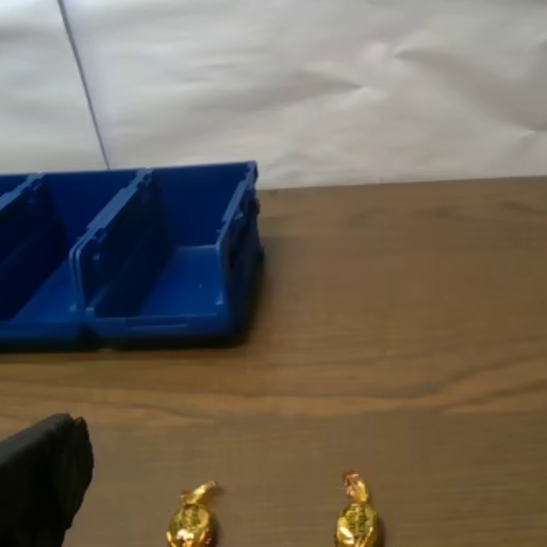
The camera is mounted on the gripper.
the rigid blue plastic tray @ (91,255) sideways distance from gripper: 18 centimeters left.
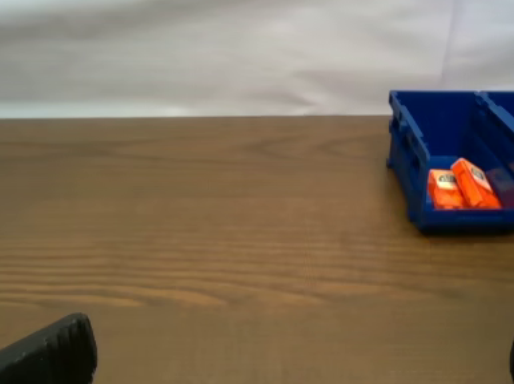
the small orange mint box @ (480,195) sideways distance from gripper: 15 centimeters right.
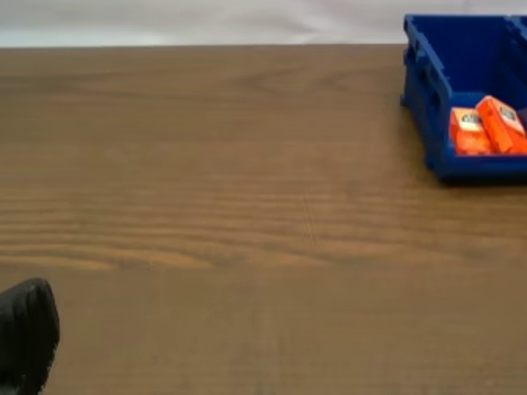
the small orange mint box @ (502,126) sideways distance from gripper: 15 centimeters right.
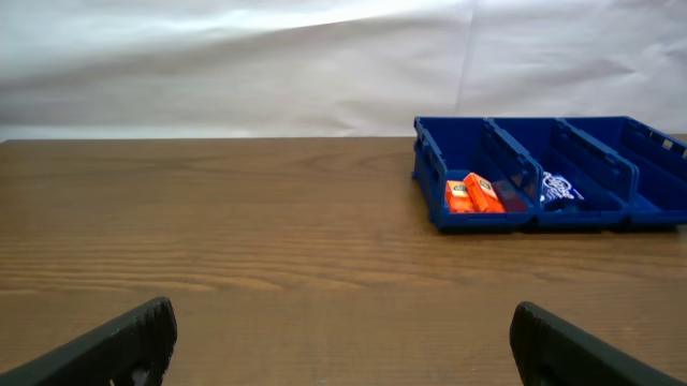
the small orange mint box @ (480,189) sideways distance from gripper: 15 centimeters right.
